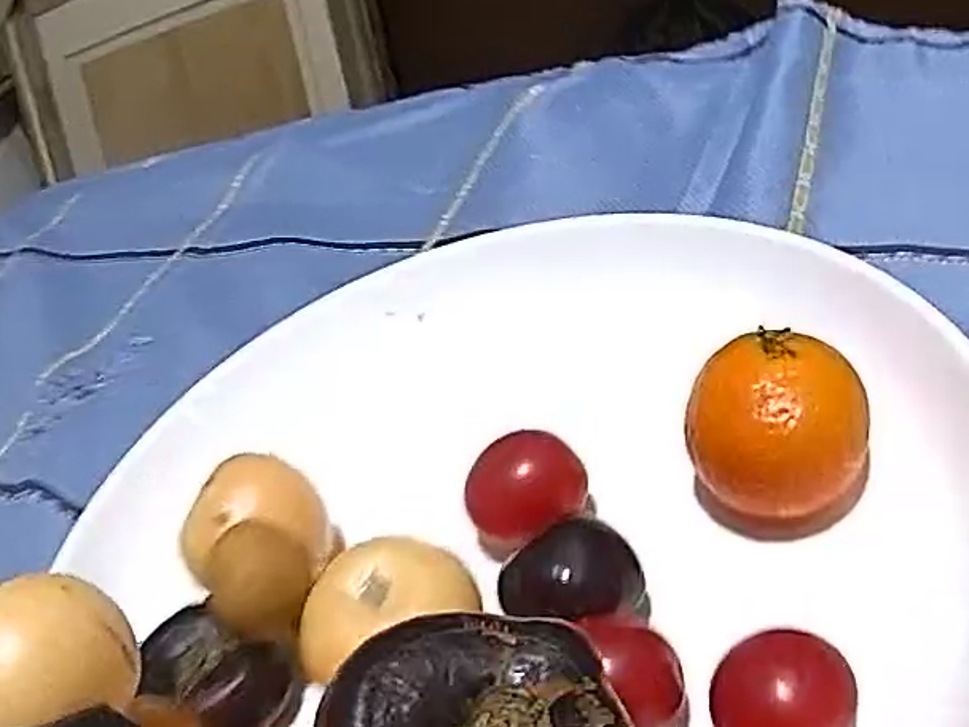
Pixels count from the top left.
Prompt: A graduated filter darkens the photo progressively toward its top edge. Which of the mandarin @ <778, 424> or the dried stem cap @ <506, 726> gets darkened more?
Response: the mandarin

Prompt: When pixel columns are numbered from the right, which object has the smaller column index, the mandarin @ <778, 424> or the dried stem cap @ <506, 726>?
Response: the mandarin

Prompt: If you scatter-plot the objects' pixel coordinates on matplotlib's default y-up axes without inverting them, which of the dark plum-like fruit @ <571, 573> or the dried stem cap @ <506, 726> is plotted lower?
Response: the dark plum-like fruit

Prompt: If you nudge a selection box from the dark plum-like fruit @ <571, 573> to the mandarin @ <778, 424> on this image using arrow keys, do you press right or left?
Response: right

